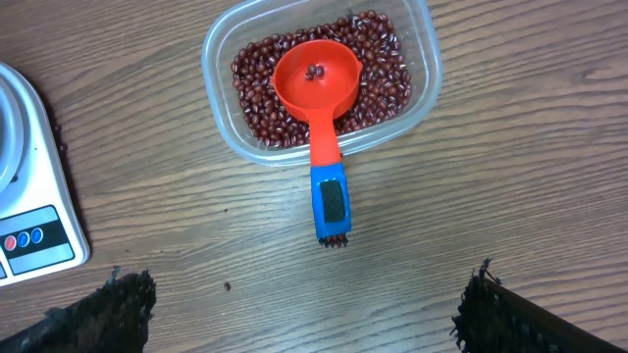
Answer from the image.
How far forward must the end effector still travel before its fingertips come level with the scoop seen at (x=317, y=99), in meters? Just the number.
0.186

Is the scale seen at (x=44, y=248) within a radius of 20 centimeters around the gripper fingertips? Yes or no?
no

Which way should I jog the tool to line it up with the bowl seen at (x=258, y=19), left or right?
left

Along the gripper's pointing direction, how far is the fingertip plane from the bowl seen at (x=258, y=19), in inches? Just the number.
7.1

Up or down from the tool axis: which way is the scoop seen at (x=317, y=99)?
up

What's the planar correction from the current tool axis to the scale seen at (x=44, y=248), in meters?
0.254 to the left and 0.116 down

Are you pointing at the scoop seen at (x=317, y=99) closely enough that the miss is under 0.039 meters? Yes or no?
yes

